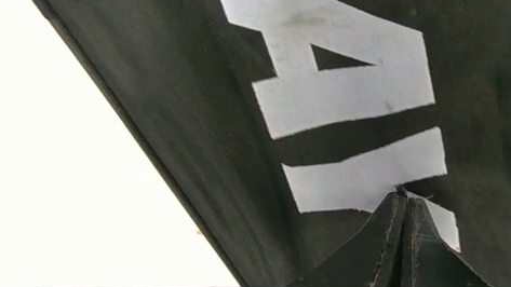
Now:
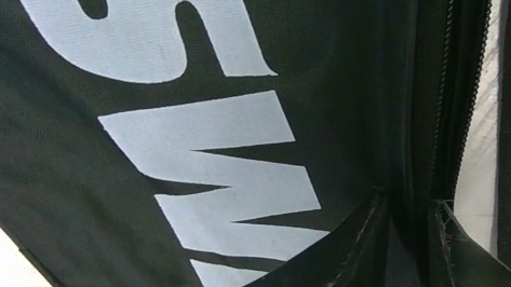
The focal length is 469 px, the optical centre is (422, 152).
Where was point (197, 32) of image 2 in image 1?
out of view
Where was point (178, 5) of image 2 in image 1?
out of view
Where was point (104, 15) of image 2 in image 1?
out of view
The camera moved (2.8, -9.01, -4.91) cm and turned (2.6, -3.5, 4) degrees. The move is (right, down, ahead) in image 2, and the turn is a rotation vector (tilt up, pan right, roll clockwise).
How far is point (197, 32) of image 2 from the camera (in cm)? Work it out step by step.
Match in image 1: out of view, so can't triangulate
Depth ≈ 12.6 cm
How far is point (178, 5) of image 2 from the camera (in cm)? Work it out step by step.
Match in image 1: out of view, so can't triangulate
Depth ≈ 12.3 cm
